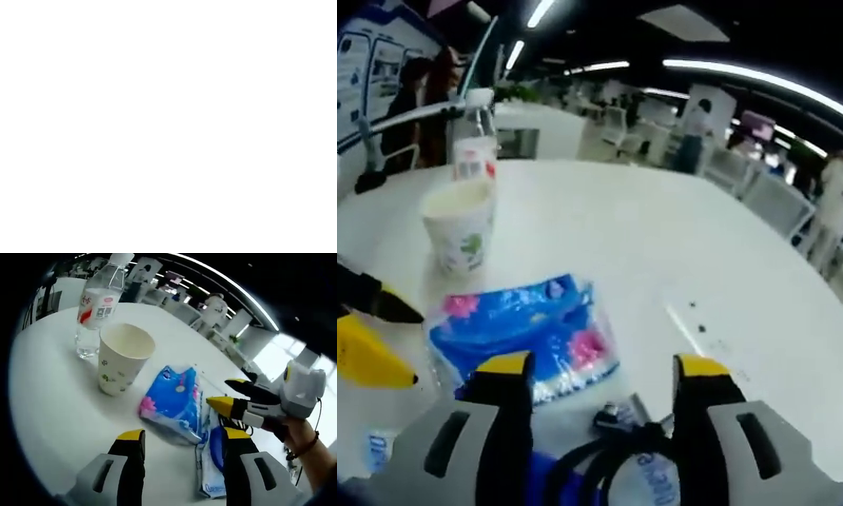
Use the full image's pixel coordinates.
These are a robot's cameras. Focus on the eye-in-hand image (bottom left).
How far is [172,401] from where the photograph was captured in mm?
173

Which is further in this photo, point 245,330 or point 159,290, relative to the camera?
point 245,330

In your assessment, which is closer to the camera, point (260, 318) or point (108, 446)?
point (108, 446)

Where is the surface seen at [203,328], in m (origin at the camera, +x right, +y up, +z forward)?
(0.503, 1.211, 2.237)

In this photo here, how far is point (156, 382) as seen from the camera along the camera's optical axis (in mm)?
195

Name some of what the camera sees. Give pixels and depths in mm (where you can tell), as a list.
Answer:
- blue tissue pack [173, 403]: 170 mm
- empty paper cup [124, 357]: 84 mm
- clear water bottle [97, 305]
- blue-and-white wipes pack [211, 466]: 133 mm
- wristband [307, 448]
- white table [58, 406]

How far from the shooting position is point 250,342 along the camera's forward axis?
4144mm

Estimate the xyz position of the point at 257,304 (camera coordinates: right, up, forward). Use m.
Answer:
(2.539, 2.586, 2.327)

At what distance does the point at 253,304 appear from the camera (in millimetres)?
2920

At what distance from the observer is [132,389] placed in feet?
0.53

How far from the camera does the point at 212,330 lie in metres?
2.48

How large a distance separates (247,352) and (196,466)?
5000 mm

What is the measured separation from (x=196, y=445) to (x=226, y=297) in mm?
5943

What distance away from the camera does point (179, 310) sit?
120.3 centimetres

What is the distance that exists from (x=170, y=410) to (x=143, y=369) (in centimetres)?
9.8

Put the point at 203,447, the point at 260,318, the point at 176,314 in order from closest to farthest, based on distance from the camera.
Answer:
the point at 203,447, the point at 176,314, the point at 260,318

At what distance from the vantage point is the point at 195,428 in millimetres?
159

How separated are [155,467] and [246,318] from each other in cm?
594.1
